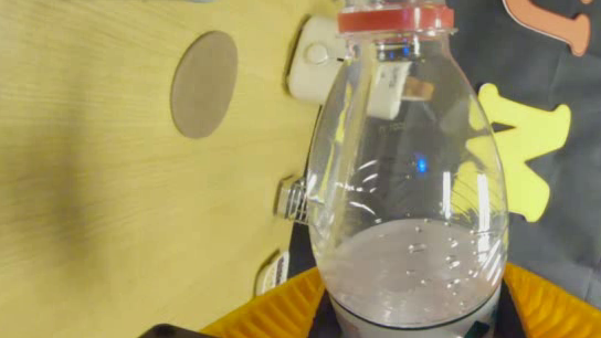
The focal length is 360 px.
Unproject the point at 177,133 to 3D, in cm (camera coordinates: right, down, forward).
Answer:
(-11.2, -3.2, 31.2)

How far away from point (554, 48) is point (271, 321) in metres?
0.961

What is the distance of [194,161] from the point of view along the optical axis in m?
0.356

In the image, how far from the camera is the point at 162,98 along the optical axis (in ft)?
0.906

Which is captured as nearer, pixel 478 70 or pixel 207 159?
pixel 207 159

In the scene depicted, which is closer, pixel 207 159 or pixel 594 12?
pixel 207 159

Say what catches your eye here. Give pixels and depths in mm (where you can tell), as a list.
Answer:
- table [64, 210]
- small white gadget [315, 59]: 457 mm
- red ring [396, 19]
- round brown coaster [206, 84]: 327 mm
- bottle [407, 177]: 85 mm

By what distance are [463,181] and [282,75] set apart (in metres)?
0.452

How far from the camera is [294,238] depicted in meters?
0.937

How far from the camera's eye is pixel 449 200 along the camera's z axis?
0.084m

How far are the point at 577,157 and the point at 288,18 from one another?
2.778 feet

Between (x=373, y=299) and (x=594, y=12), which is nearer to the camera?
(x=373, y=299)

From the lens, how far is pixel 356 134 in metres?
0.091

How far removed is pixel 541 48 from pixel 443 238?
908mm

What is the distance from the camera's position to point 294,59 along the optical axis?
1.587 feet

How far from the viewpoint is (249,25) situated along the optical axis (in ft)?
1.181

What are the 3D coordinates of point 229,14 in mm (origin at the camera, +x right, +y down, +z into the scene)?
(-78, -162, 316)

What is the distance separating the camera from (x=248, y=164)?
497 millimetres
